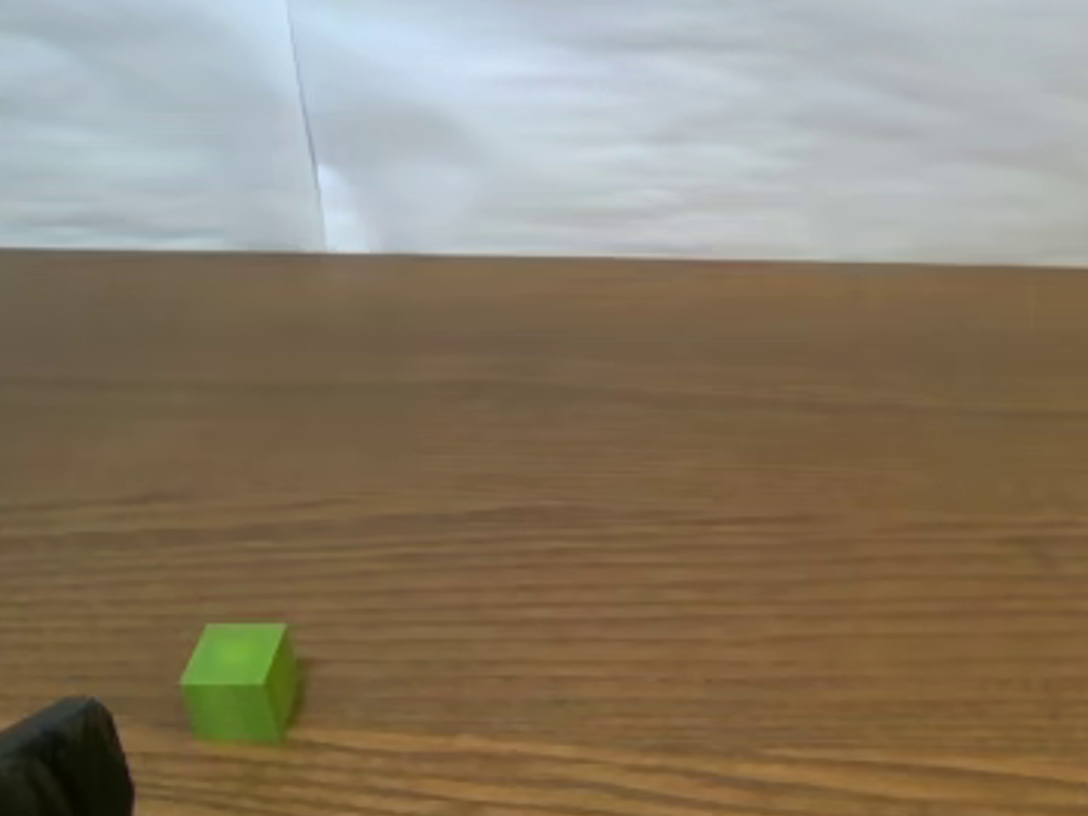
Give your best guess for how wide the green cube is. [cm]
3.6

For this image, determine the depth of the green cube. [cm]
30.7

